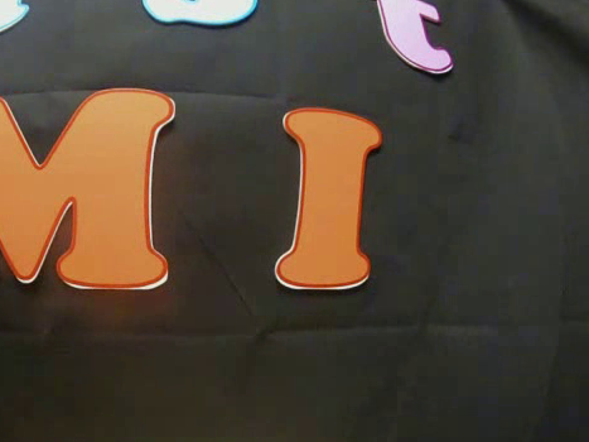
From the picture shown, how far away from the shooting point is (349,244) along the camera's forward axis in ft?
2.107

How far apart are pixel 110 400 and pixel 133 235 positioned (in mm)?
289

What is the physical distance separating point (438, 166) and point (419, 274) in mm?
229

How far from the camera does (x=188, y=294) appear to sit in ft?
1.790

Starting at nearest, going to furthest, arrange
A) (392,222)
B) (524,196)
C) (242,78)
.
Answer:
(242,78) → (392,222) → (524,196)

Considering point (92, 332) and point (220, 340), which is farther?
point (220, 340)

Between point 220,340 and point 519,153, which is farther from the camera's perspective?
point 519,153

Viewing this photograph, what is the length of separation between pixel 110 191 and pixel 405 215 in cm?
47.6

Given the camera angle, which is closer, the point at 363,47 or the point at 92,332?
the point at 92,332

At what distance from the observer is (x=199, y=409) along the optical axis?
0.551 metres

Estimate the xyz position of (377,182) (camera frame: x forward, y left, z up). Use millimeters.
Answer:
(667, -141, 76)

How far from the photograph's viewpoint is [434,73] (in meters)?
0.742

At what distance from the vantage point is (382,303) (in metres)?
0.668

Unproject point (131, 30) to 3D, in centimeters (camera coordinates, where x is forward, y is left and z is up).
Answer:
(53.5, 22.5, 35.3)

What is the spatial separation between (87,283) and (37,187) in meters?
0.170

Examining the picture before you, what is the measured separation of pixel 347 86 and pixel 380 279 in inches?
14.62

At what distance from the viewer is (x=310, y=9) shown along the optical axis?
653mm

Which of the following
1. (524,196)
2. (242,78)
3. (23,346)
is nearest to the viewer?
(23,346)

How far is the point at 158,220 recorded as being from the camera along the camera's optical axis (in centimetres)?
53.2

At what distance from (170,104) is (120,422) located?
0.554 metres

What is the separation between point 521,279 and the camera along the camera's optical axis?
741 mm

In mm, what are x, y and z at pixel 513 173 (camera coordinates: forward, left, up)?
(760, -467, 134)

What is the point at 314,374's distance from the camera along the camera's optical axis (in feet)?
2.045
